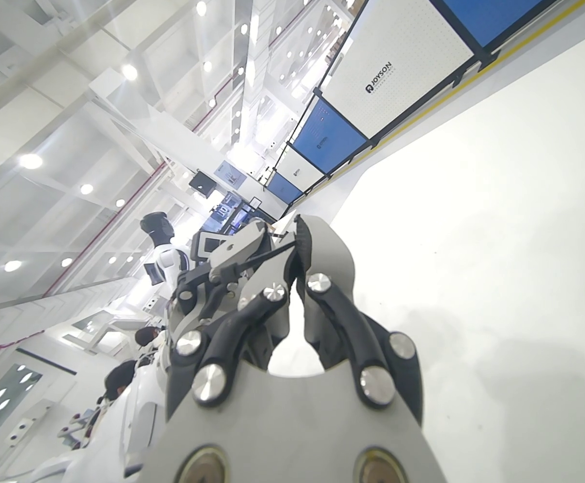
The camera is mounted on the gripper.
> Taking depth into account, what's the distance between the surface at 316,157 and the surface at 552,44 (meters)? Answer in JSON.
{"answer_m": 2.783}
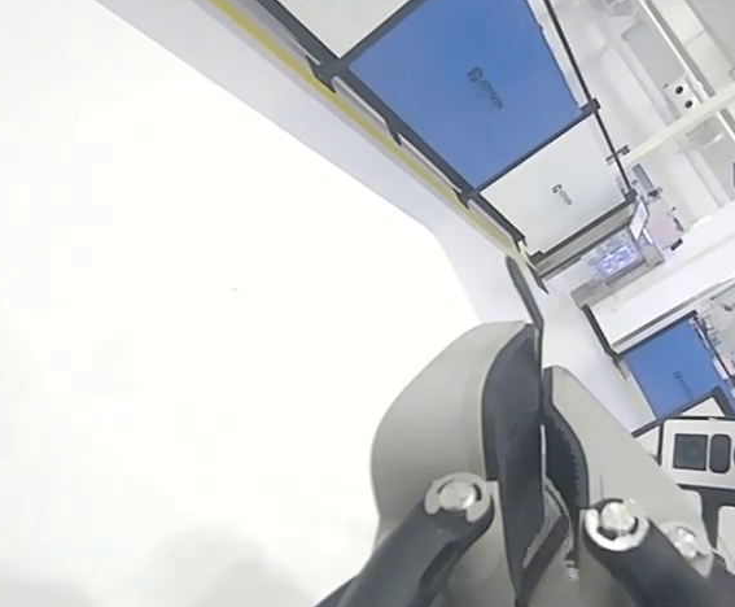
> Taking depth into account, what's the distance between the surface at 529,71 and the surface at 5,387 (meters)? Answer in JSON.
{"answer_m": 2.857}
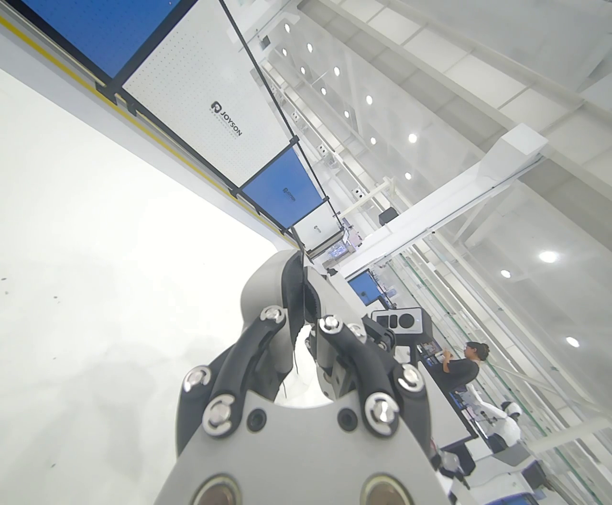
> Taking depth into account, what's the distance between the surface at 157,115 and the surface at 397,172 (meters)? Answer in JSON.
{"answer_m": 4.861}
